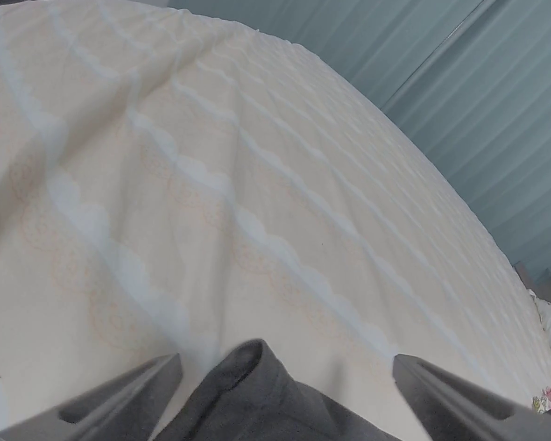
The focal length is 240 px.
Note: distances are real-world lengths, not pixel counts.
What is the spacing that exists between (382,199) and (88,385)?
12.59 inches

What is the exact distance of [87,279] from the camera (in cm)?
8.1

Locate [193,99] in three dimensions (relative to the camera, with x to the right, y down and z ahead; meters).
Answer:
(-0.075, -0.111, 0.206)

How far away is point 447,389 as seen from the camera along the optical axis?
5.4 centimetres

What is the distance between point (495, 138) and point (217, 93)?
1.357m

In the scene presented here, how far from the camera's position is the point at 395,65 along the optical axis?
100.7 centimetres

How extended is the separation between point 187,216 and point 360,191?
203mm

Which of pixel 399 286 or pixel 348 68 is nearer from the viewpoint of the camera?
pixel 399 286

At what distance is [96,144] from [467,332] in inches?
15.41

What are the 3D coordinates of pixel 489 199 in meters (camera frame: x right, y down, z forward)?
(1.153, -0.140, 1.038)

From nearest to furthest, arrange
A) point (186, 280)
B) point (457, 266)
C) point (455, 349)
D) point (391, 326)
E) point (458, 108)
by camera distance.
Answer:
point (186, 280) < point (391, 326) < point (455, 349) < point (457, 266) < point (458, 108)

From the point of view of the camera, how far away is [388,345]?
14.5 centimetres

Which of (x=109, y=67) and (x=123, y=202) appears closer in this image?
(x=123, y=202)

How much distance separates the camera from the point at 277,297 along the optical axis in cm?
12.6

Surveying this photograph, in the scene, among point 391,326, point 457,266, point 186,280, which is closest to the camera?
point 186,280

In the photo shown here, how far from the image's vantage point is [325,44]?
1122 millimetres

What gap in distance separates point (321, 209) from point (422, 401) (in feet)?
0.514

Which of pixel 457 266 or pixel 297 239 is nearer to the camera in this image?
pixel 297 239

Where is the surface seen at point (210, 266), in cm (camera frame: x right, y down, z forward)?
(-3.2, 2.3, 11.6)

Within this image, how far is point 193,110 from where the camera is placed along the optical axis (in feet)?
0.640

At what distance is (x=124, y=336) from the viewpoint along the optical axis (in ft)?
0.252

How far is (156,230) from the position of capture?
4.43 inches

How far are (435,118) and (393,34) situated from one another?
465 mm
